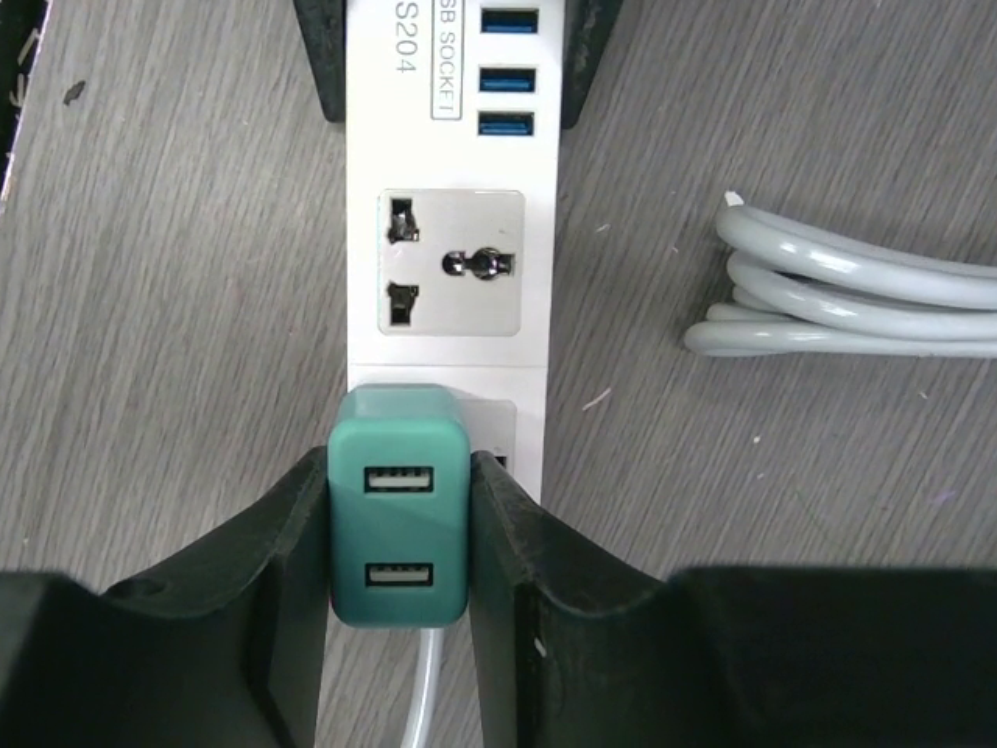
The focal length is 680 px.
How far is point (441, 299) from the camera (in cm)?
15.9
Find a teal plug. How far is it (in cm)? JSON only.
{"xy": [398, 443], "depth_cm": 11.8}
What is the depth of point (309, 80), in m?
0.178
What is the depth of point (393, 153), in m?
0.152
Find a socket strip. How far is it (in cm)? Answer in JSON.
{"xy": [454, 116], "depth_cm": 15.0}
